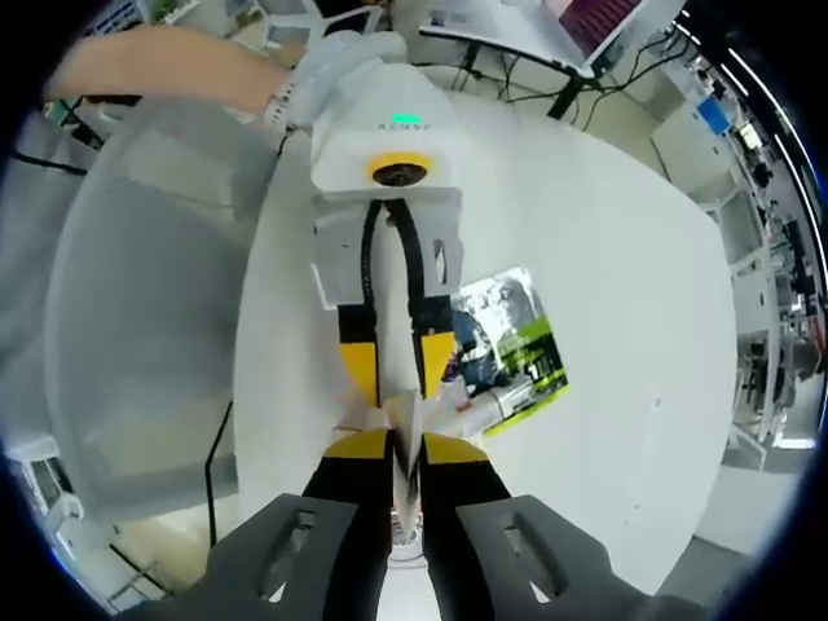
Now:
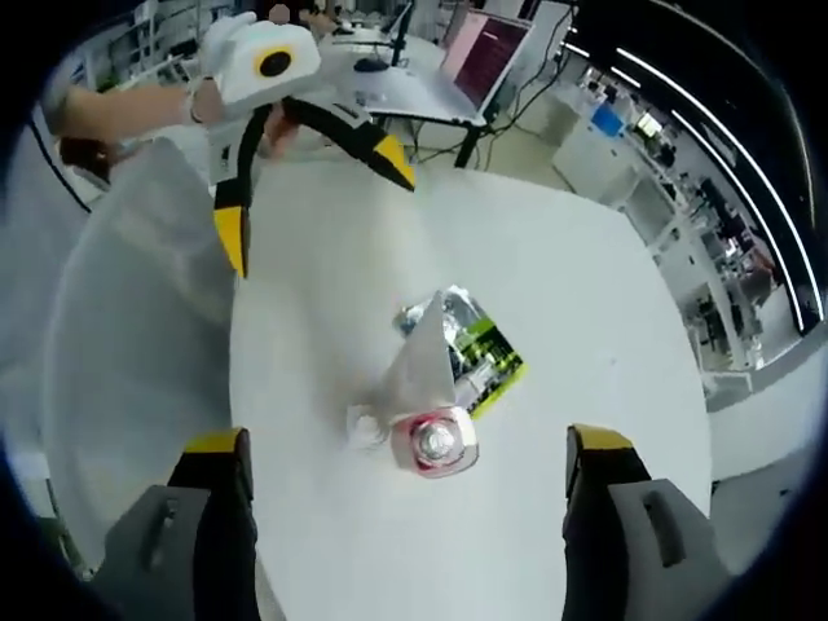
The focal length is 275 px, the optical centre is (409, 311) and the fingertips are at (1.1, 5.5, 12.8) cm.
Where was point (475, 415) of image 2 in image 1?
[492, 434]
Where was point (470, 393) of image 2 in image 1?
[494, 415]
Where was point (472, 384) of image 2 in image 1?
[500, 406]
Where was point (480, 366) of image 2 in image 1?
[517, 385]
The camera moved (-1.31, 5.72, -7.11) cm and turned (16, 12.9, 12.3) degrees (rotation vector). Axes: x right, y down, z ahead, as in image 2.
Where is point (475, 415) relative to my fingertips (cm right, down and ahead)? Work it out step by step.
In image 1: (492, 434)
Lens distortion: small
Corrected for the turn = (492, 434) rotated by (-16, -12.9, -12.3) degrees = (472, 513)
Disparity in y = 513 - 415 = 98 px
Pixels from centre = 513 - 311 = 202 px
Depth = (focal length * move down - pixels from centre * move ahead) / disparity = (275 * 5.72 - 202 * (-7.11)) / 98 = (1573 - (-1436.22)) / 98 = 3009.22 / 98 = 30.7 cm
Right of the camera ~ 7.9 cm
Down from the camera ~ 12.5 cm
Offset = (right, down, depth) - fingertips = (7.9, 12.5, 30.7) - (1.1, 5.5, 12.8) = (6.8, 7.0, 17.9) cm
Between the fingers? no
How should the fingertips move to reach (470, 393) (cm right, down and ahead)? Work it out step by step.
In image 1: (494, 415)
Lens distortion: small
Corrected for the turn = (494, 415) rotated by (-16, -12.9, -12.3) degrees = (468, 489)
Disparity in y = 489 - 393 = 96 px
Pixels from centre = 489 - 311 = 178 px
Depth = (focal length * move down - pixels from centre * move ahead) / disparity = (275 * 5.72 - 178 * (-7.11)) / 96 = (1573 - (-1265.58)) / 96 = 2838.58 / 96 = 29.6 cm
Right of the camera ~ 6.9 cm
Down from the camera ~ 9.3 cm
Offset = (right, down, depth) - fingertips = (6.9, 9.3, 29.6) - (1.1, 5.5, 12.8) = (5.8, 3.8, 16.8) cm
Between the fingers? no
